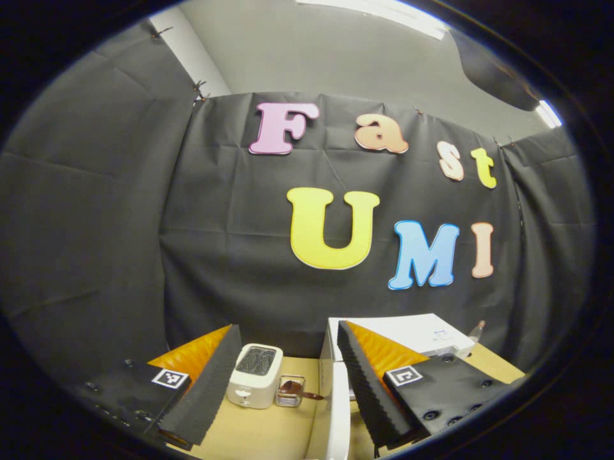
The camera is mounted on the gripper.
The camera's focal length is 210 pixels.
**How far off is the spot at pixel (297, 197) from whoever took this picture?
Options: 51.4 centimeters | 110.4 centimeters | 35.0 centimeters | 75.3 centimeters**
75.3 centimeters

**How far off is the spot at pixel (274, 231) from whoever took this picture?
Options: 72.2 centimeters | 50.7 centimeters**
72.2 centimeters

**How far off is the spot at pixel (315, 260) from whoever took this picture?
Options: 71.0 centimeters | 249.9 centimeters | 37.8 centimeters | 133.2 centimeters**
71.0 centimeters

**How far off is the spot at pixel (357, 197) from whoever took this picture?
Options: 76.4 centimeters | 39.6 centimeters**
76.4 centimeters

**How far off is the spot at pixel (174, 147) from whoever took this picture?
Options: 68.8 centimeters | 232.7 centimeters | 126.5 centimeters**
68.8 centimeters

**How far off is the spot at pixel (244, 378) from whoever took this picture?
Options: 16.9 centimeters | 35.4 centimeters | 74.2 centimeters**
35.4 centimeters

